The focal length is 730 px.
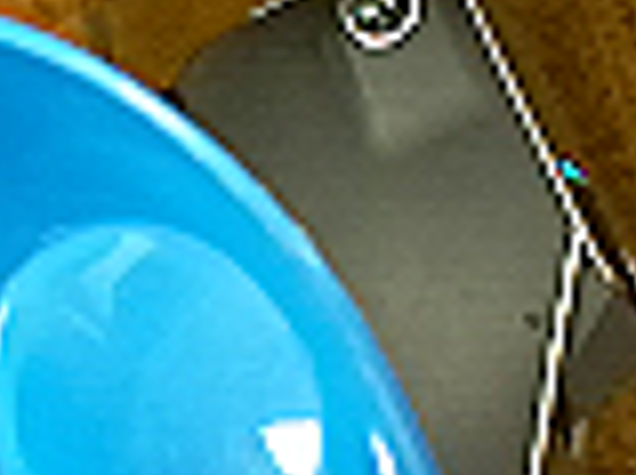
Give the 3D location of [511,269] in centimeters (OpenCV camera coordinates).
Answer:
(11.6, 1.9, 44.8)

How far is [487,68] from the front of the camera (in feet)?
1.54

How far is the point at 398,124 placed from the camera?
487mm

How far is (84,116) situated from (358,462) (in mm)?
86

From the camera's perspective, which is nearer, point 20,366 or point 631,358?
point 20,366

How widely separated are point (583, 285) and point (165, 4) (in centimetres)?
67.5

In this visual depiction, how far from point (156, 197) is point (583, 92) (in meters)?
0.66

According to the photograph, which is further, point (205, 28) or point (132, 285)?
point (205, 28)

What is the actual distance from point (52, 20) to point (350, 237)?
69.9cm

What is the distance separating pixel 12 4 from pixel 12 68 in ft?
3.32

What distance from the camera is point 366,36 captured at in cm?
49.9

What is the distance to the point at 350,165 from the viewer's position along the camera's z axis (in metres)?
0.50

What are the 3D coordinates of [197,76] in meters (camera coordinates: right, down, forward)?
(-0.094, -0.126, 0.560)

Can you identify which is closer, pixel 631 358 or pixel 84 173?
pixel 84 173

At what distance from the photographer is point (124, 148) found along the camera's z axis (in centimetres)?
14.3

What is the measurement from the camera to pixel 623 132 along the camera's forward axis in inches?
28.20

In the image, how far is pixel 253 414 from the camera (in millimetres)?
170

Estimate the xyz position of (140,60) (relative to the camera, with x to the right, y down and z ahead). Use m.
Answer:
(-0.230, -0.230, 0.925)

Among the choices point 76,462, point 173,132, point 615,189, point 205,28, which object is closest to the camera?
point 173,132

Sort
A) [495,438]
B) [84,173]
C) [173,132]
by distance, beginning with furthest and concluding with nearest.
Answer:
[495,438]
[84,173]
[173,132]

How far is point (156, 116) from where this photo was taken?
114 mm

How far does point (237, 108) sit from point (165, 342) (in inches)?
15.10

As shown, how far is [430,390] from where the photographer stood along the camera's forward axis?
0.46 meters
